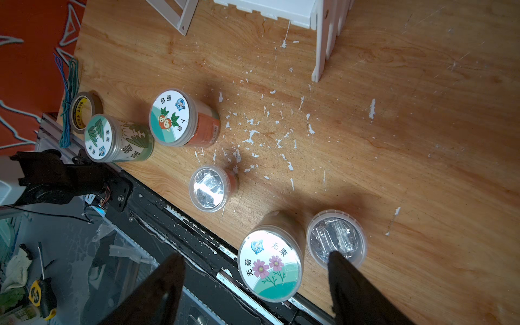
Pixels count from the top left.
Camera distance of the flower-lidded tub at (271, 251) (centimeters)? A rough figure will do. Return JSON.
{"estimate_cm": 23}

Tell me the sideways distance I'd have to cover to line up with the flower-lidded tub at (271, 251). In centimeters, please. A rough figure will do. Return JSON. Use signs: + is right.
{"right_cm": 2}

